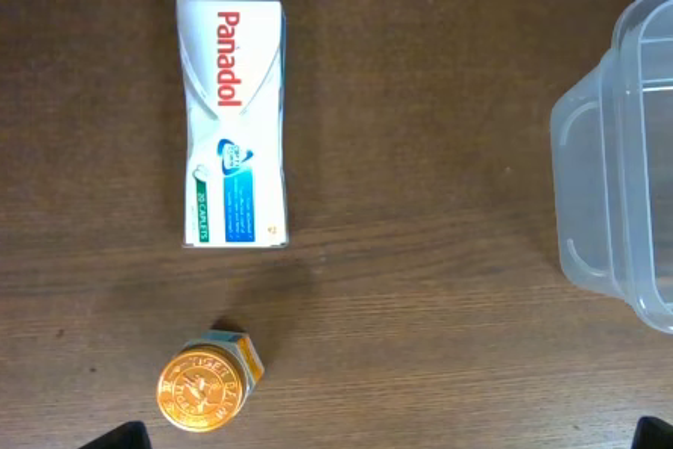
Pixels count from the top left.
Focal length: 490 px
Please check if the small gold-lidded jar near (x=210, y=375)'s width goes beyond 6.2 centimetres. No.
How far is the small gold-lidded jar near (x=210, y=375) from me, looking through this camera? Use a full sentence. In camera coordinates, the small gold-lidded jar near (x=210, y=375) has a depth of 22.2 centimetres.
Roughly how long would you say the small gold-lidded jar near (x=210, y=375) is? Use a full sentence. End to end, the small gold-lidded jar near (x=210, y=375) spans about 5.5 centimetres.
